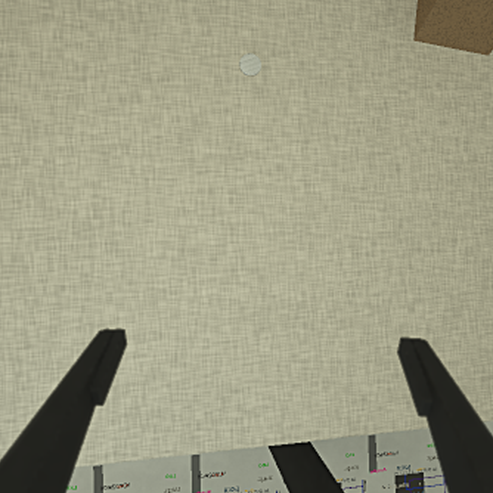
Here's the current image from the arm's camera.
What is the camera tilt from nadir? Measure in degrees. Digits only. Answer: 9
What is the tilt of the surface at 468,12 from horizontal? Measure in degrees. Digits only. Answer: 61
